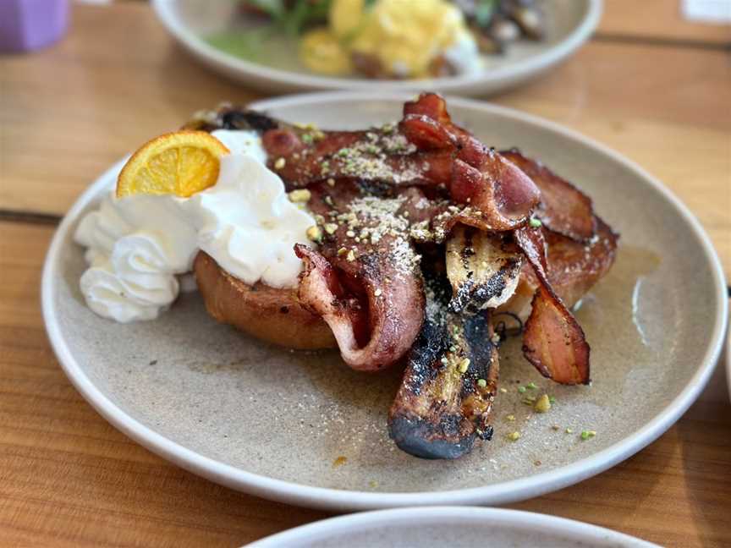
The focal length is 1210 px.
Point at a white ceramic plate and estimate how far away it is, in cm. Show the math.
Pixel: (347, 408)
Opposite edges: (88, 397), (722, 311)
Span in the image = √((722 - 88)² + (397 - 311)²) = 640 px
Actual span ≈ 25.1 cm
Distance = focal length × actual span / span in the image = 1210 × 25.1 / 640 = 47.5 cm
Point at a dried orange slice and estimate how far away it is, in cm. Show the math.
Pixel: (173, 165)
Opposite edges: (117, 182), (228, 149)
Span in the image = √((228 - 117)² + (182 - 149)²) = 116 px
Actual span ≈ 4.7 cm
Distance = focal length × actual span / span in the image = 1210 × 4.7 / 116 = 49.0 cm
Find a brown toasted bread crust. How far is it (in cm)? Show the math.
Pixel: (261, 309)
Opposite edges: (193, 268), (335, 346)
Span in the image = √((335 - 193)² + (346 - 268)²) = 162 px
Actual span ≈ 6.4 cm
Distance = focal length × actual span / span in the image = 1210 × 6.4 / 162 = 47.8 cm
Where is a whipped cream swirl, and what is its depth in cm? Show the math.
Pixel: (191, 227)
Opposite edges: (81, 276), (301, 206)
Span in the image = √((301 - 81)² + (276 - 206)²) = 231 px
Actual span ≈ 9.5 cm
Distance = focal length × actual span / span in the image = 1210 × 9.5 / 231 = 49.8 cm
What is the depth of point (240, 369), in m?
0.485
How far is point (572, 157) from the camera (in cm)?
59.4
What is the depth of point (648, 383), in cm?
47.5
